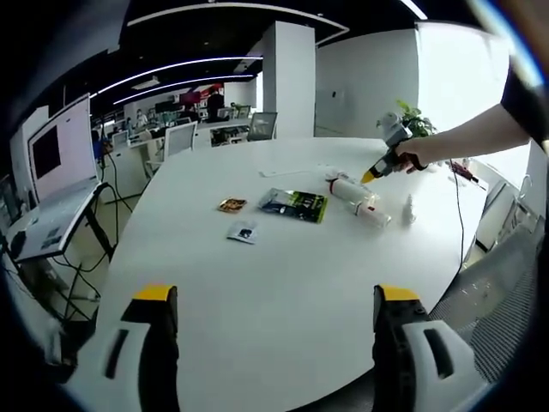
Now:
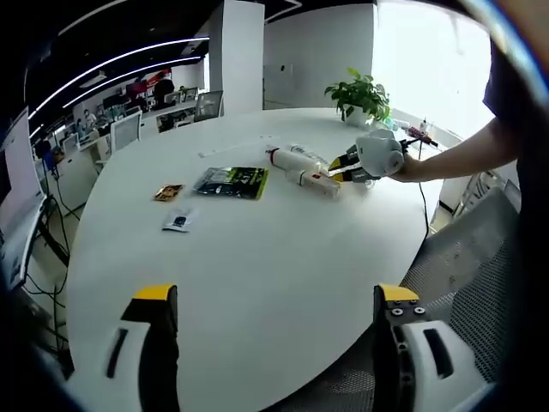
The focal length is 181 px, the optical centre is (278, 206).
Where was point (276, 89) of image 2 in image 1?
[328, 116]
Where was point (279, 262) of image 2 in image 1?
[336, 280]
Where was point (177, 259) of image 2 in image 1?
[242, 267]
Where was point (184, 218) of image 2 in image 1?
[249, 231]
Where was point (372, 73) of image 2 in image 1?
[418, 105]
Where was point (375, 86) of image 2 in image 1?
[422, 119]
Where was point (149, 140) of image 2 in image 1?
[205, 151]
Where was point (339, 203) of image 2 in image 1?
[389, 235]
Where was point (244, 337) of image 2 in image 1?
[298, 341]
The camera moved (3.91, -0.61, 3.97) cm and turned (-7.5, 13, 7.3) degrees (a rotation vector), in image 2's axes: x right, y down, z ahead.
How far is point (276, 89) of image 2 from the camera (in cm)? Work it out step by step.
Same point in image 1: (328, 116)
Lens distortion: too large to triangulate
Depth ≈ 308.0 cm
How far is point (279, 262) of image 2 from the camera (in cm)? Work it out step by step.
Same point in image 1: (336, 280)
Lens distortion: too large to triangulate
Depth ≈ 24.1 cm
